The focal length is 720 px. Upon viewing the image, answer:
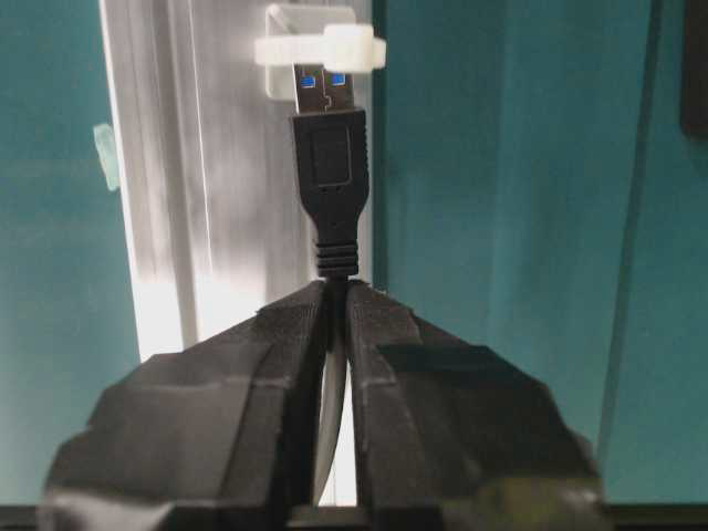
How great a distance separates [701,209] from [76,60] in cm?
19.2

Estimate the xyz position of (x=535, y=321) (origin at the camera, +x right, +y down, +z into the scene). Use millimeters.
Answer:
(60, 15, 231)

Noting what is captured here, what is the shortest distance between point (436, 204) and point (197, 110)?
0.256ft

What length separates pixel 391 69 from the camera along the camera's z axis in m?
0.196

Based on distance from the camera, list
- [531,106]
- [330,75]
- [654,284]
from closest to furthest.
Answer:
[330,75]
[531,106]
[654,284]

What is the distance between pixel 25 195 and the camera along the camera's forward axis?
0.187m

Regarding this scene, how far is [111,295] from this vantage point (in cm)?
20.0

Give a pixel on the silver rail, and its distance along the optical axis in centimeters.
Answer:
(221, 165), 17.0 centimeters

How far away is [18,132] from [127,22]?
0.048m

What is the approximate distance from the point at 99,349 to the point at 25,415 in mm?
29

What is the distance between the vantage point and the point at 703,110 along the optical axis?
21.2 centimetres

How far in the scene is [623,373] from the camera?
24.6cm

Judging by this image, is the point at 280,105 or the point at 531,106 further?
the point at 531,106

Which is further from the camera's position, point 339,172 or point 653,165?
point 653,165

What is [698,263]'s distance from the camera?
238 mm

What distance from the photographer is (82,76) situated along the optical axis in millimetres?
180

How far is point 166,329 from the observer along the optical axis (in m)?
0.184

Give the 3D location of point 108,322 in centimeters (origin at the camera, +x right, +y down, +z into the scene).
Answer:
(-6.8, 1.3, 20.3)
